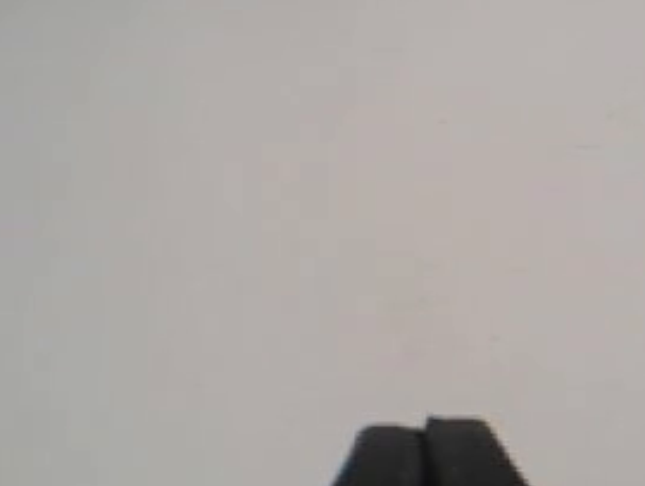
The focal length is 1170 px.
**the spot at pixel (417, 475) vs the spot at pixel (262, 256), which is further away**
spot at pixel (262, 256)

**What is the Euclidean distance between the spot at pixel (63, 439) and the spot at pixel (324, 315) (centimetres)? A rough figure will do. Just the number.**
9

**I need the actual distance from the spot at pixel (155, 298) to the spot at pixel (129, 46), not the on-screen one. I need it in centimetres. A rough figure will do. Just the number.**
20

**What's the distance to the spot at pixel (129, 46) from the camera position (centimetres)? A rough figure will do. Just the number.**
58

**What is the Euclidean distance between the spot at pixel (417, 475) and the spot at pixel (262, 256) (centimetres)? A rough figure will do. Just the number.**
33

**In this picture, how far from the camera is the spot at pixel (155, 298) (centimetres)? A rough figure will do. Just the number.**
43

